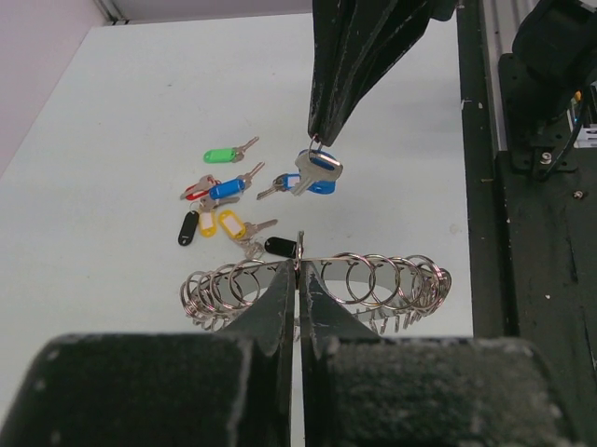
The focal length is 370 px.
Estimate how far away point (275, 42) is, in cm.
62.1
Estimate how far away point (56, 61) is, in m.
0.668
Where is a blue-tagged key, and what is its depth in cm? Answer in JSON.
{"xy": [284, 182], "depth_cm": 48.0}
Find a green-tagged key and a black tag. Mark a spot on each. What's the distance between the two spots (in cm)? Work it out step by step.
Green-tagged key: at (229, 154), depth: about 51.8 cm
Black tag: at (191, 219), depth: about 47.6 cm
Offset in the image plane: about 10.2 cm
Depth offset = 51.8 - 47.6 = 4.2 cm
Total distance = sqrt(offset in the image plane^2 + depth offset^2) = sqrt(10.2^2 + 4.2^2) = 11.0 cm
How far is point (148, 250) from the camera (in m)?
0.474
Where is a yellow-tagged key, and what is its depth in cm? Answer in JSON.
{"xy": [230, 223], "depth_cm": 46.7}
